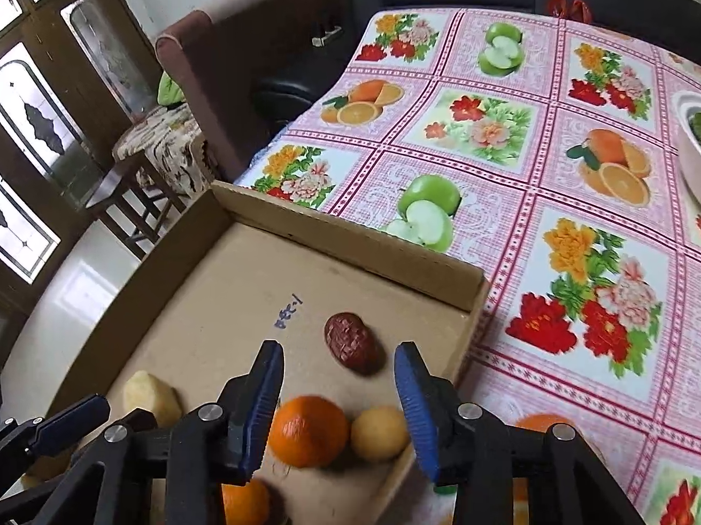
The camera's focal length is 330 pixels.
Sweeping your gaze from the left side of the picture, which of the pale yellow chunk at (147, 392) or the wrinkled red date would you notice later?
the wrinkled red date

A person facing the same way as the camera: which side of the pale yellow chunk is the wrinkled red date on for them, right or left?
right

